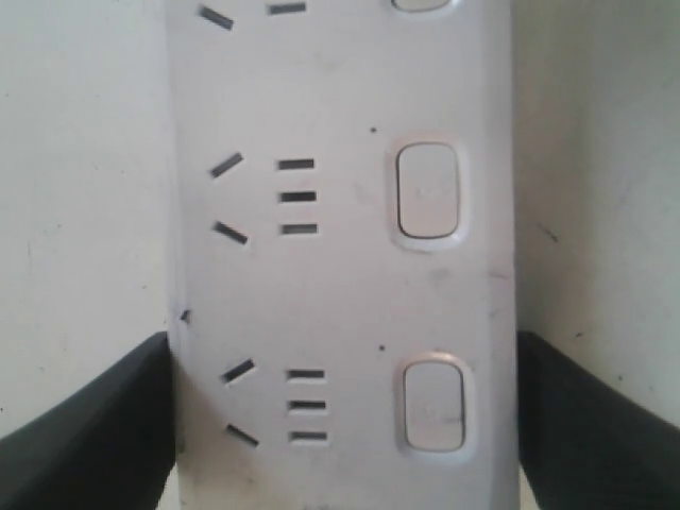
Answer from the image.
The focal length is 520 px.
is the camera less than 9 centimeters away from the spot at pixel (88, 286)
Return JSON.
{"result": false}
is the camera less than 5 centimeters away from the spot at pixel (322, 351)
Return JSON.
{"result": false}
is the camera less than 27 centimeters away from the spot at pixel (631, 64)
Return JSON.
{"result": true}
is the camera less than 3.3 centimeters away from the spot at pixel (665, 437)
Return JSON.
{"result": false}
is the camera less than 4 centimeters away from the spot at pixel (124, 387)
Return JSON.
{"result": false}
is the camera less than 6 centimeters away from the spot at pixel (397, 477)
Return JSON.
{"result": false}
